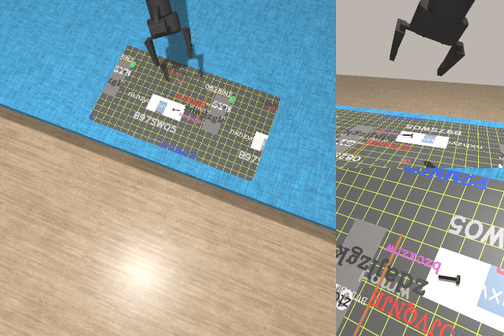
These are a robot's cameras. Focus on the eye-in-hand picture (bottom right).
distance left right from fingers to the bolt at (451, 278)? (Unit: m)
Right by 0.050 m.
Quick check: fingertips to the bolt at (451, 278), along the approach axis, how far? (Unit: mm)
Roughly 166 mm.
